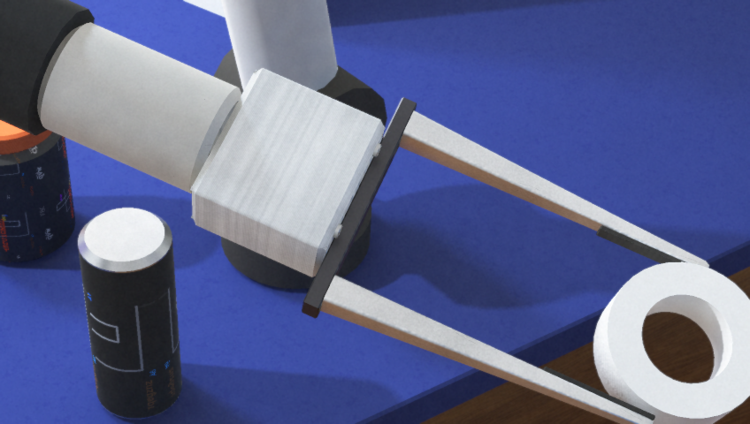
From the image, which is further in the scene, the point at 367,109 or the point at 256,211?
the point at 367,109

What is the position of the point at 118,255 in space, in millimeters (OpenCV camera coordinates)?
(-143, 24, 789)

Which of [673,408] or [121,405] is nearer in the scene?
[673,408]

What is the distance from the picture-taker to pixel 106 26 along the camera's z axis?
118.8 cm

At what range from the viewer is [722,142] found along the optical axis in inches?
43.64

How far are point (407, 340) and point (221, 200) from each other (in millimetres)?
79

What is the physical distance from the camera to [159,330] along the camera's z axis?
0.83 m

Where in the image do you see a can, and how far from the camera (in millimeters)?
[132,311], 807 millimeters

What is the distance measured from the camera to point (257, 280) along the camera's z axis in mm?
962

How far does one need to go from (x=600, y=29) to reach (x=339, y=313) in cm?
78.6

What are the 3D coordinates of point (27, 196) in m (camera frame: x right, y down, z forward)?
(-0.228, -0.010, 0.930)

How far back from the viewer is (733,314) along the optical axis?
1.611 ft

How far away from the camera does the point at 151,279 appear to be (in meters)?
0.80

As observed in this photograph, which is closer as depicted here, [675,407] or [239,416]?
[675,407]

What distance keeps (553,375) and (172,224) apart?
56.7 centimetres

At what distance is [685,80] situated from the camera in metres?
1.17

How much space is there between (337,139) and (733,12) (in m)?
0.84

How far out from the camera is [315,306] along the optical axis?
1.573ft
